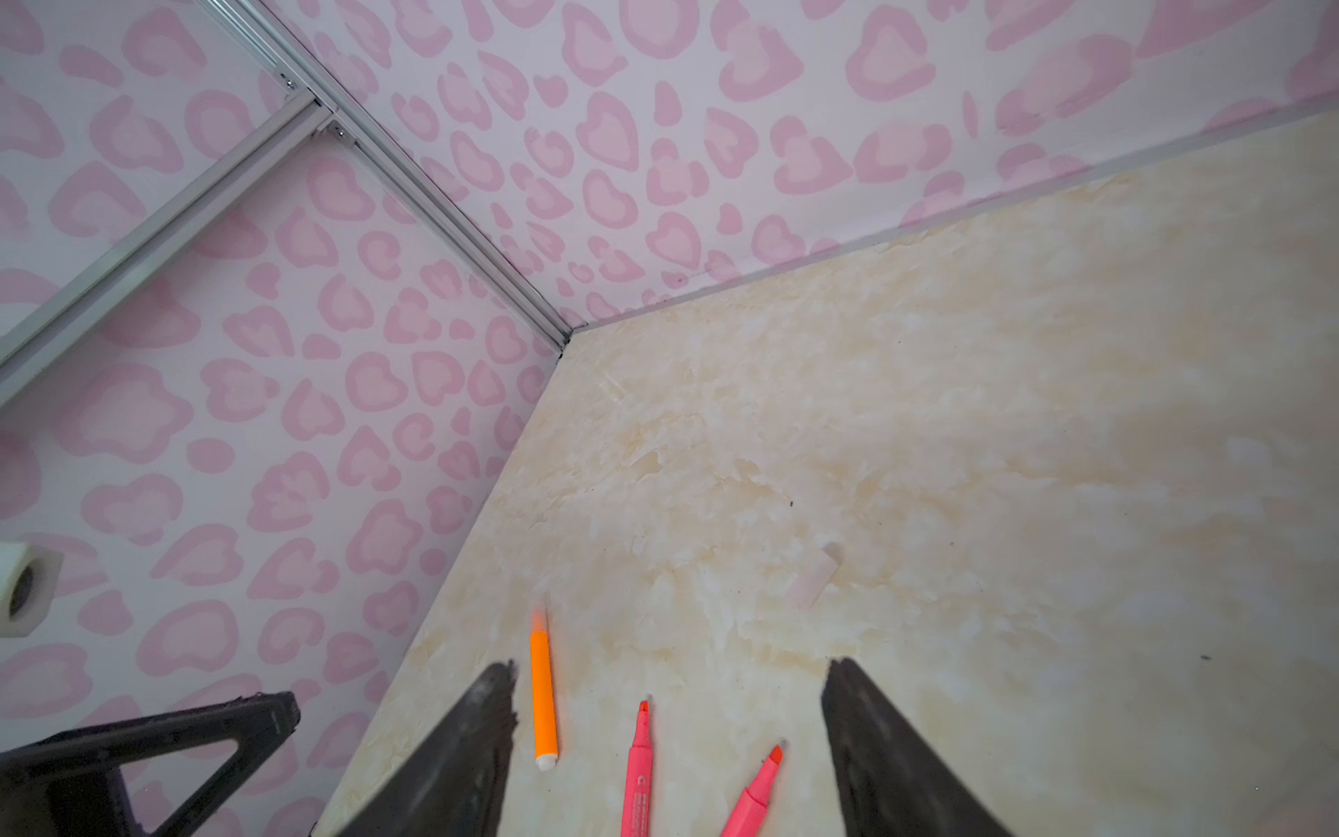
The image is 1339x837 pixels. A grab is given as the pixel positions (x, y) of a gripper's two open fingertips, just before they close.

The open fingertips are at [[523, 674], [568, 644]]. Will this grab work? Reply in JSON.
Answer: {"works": true}

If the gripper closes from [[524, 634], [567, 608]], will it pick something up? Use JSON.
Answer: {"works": false, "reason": "off_balance"}

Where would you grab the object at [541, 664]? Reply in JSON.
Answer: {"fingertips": [[522, 700], [571, 636]]}

